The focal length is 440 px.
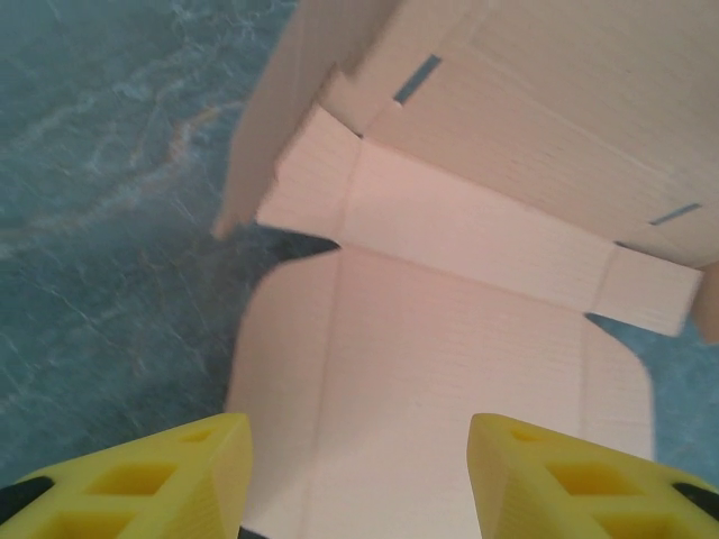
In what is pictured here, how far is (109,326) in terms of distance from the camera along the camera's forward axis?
0.148 meters

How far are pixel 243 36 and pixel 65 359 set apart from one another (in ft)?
0.513

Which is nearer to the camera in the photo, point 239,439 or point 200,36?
point 239,439

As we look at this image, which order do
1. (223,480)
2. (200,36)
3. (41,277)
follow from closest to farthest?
(223,480) < (41,277) < (200,36)

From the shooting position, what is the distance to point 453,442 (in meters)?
0.172

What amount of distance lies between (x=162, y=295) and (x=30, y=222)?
4.8 centimetres

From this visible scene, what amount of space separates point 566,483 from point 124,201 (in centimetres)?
16.1

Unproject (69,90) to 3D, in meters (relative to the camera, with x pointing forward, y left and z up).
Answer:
(0.164, 0.107, 0.068)

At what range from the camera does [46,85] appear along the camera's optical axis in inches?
6.36

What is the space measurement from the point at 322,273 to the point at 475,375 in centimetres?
7.8

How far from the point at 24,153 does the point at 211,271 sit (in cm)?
7.5

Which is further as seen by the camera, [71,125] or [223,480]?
[71,125]

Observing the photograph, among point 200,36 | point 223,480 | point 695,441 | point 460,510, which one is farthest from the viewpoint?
point 695,441

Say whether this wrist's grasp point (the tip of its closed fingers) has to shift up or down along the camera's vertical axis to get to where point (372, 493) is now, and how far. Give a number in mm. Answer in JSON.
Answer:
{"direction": "down", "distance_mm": 44}

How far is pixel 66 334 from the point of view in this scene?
0.142 m

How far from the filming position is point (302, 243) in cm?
18.6

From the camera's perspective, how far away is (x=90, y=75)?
16.9cm

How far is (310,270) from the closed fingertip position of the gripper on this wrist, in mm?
78

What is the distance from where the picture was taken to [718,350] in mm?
280

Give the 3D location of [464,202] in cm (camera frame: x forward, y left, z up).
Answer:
(17.1, -4.3, 2.6)

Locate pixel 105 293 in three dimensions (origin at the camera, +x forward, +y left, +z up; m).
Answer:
(0.150, 0.085, -0.008)

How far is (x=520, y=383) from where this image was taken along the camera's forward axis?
0.192m

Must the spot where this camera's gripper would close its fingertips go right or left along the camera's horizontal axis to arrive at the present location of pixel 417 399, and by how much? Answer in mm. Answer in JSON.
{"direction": "right", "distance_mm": 23}

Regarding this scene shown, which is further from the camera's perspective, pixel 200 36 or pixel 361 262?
pixel 200 36

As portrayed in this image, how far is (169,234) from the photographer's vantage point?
16.4 cm

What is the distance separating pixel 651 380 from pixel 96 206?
0.288 meters

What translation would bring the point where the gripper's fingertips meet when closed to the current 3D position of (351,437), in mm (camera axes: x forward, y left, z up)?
(63, 2, -24)
